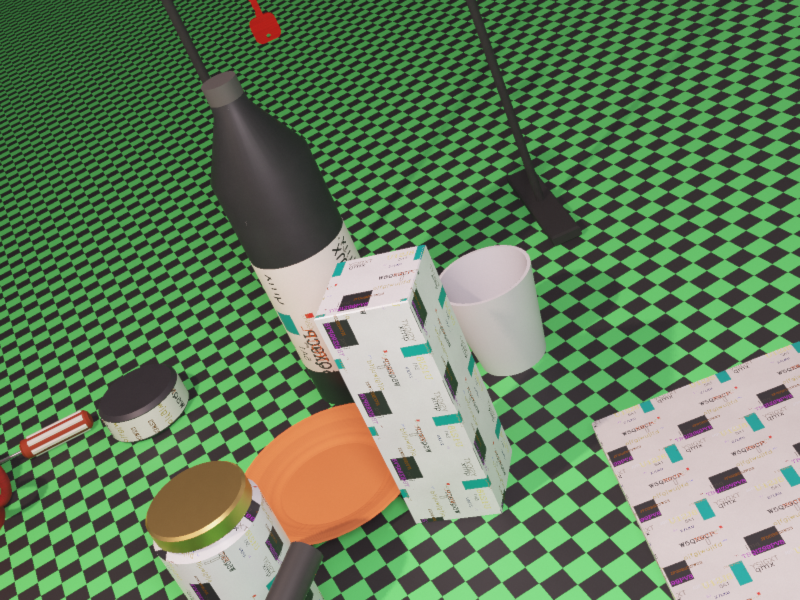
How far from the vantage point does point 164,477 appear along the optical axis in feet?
3.484

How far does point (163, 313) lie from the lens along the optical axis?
132.5cm

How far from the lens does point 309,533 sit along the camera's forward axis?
35.76 inches

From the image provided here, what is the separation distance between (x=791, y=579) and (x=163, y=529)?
0.400m

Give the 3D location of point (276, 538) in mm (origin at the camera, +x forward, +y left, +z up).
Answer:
(791, 84, -163)

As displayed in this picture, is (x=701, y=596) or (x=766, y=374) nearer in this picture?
(x=701, y=596)

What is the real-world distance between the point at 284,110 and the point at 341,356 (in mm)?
969

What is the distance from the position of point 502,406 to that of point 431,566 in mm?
172

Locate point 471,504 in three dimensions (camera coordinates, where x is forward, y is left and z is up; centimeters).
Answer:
(86.5, -5.4, -15.3)

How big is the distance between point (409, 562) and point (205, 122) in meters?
1.085

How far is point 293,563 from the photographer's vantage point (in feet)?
2.259

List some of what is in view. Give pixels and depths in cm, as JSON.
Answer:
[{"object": "can", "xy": [143, 403], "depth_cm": 111.1}, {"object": "bottle", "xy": [280, 219], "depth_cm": 94.3}]

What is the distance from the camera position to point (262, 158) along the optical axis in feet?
3.035

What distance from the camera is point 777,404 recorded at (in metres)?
0.834

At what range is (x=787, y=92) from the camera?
1216 mm

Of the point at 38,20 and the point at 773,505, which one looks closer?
the point at 773,505

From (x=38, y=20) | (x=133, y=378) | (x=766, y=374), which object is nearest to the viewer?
(x=766, y=374)

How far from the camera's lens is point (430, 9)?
1832 mm
